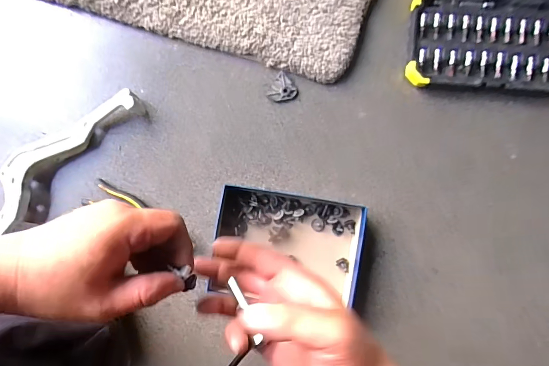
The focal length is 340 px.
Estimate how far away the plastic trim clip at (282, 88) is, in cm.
56.9
